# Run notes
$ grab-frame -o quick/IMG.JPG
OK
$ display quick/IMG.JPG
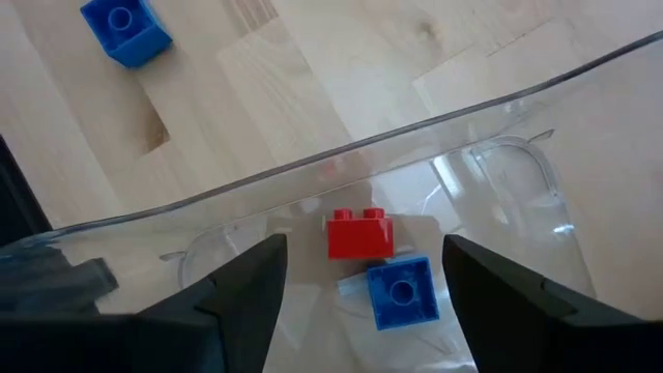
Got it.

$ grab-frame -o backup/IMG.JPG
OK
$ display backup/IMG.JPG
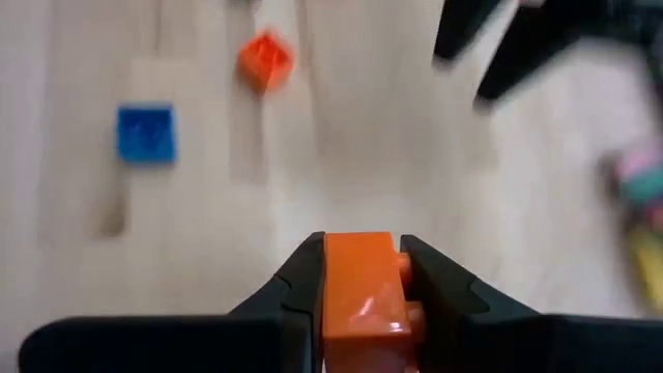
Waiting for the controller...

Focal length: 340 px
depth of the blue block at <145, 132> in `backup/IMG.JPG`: 21.3 centimeters
